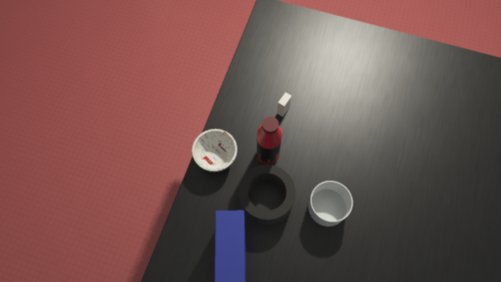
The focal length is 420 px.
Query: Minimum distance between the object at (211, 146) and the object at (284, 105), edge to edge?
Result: 121 mm
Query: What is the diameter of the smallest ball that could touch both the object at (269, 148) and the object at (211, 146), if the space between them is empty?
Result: 41 mm
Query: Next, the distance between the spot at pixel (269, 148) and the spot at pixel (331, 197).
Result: 173 mm
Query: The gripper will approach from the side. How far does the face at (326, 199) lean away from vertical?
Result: 90 degrees
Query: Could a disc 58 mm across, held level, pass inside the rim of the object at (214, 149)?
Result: yes
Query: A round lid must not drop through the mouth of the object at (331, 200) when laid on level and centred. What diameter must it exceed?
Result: 78 mm
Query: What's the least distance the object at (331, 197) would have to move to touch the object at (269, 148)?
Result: 103 mm
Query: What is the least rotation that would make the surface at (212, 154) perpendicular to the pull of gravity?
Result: 0 degrees
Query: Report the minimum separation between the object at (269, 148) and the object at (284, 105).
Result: 71 mm
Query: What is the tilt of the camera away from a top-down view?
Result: 23 degrees
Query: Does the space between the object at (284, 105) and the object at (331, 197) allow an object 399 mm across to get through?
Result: no
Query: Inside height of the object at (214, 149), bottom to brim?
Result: 37 mm
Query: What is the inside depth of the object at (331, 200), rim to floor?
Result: 47 mm
